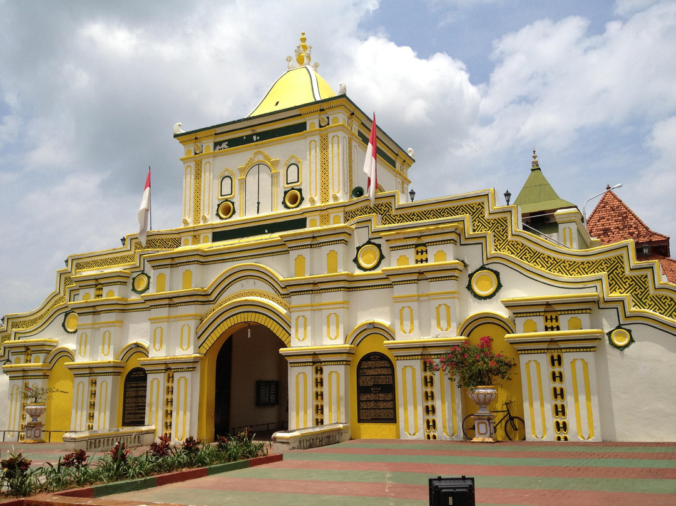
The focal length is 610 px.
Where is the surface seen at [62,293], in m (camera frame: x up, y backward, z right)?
(-1.51, -22.86, -10.27)

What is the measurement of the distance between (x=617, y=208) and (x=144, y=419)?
22196mm

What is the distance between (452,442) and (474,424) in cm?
73

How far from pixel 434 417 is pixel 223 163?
11246mm

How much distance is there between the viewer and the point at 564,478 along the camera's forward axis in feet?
30.0

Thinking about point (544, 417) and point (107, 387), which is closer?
point (544, 417)

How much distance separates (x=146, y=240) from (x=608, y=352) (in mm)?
15054

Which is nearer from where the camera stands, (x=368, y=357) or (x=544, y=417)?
(x=544, y=417)

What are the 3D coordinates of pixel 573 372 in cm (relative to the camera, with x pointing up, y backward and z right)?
(-276, -1419, 544)

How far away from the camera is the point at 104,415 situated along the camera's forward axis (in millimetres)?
19656

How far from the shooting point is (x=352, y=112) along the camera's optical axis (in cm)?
1998

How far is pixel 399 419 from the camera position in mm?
15859

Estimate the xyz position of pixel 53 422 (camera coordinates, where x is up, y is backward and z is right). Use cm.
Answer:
(-580, -2098, -975)

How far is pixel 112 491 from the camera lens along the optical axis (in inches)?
346

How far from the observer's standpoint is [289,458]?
1251cm

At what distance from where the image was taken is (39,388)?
21.2 meters

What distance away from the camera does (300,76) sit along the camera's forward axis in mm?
22438

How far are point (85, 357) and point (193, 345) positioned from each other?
4.49 meters

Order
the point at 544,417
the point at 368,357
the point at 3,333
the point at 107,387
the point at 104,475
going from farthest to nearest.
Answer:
the point at 3,333, the point at 107,387, the point at 368,357, the point at 544,417, the point at 104,475

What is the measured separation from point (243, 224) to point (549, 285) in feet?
32.2

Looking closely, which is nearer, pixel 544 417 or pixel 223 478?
pixel 223 478

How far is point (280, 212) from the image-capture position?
768 inches

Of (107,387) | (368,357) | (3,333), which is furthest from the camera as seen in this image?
(3,333)
